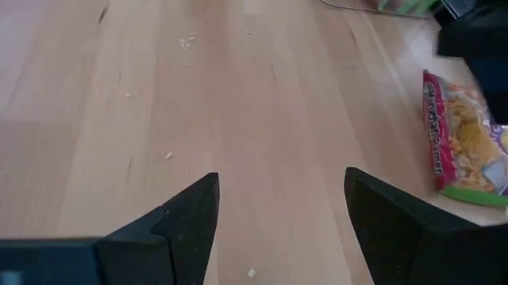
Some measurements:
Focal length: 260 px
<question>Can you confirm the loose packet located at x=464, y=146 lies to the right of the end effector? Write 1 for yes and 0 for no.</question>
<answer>1</answer>
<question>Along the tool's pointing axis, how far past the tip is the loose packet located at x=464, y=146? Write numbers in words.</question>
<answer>five inches</answer>
